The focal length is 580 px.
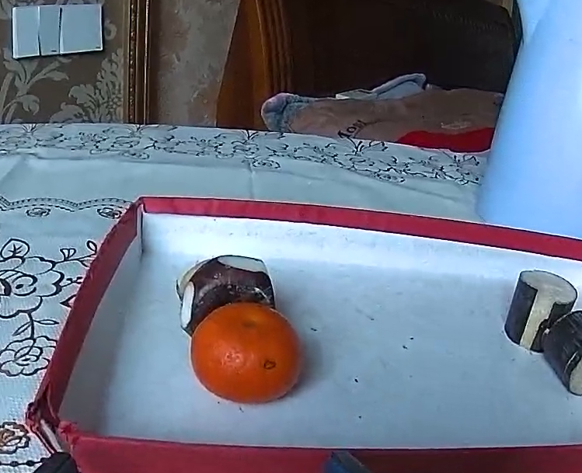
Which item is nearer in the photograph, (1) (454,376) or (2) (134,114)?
(1) (454,376)

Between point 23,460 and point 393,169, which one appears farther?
point 393,169

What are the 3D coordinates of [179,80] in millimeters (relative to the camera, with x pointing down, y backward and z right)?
(-344, -1223, -231)

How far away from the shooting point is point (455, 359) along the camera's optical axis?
0.912 ft

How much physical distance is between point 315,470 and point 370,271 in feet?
0.614

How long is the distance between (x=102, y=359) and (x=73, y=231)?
0.158 meters

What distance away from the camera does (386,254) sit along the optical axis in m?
0.356

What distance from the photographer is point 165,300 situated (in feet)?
0.959

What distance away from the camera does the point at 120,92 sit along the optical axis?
1061 millimetres

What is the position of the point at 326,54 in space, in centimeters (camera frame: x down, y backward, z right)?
(-44.4, -137.6, 9.6)

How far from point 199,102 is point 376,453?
3.939 feet

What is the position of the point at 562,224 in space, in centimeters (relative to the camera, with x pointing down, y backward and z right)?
(-1.6, -43.5, 22.0)

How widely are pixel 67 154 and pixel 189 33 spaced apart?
77.8cm

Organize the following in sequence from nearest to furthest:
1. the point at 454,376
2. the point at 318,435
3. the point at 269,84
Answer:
the point at 318,435 < the point at 454,376 < the point at 269,84

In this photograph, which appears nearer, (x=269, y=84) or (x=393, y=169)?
(x=393, y=169)

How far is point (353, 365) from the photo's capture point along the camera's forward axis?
0.863 ft

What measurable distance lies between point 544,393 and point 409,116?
1.114 m

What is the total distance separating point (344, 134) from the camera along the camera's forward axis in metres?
1.108

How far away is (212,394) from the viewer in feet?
0.757

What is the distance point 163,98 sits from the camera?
1.204 meters

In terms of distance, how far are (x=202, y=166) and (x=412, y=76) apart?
1313 millimetres

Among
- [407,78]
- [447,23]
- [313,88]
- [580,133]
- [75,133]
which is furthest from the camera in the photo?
[447,23]

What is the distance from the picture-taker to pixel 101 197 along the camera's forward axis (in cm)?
42.4
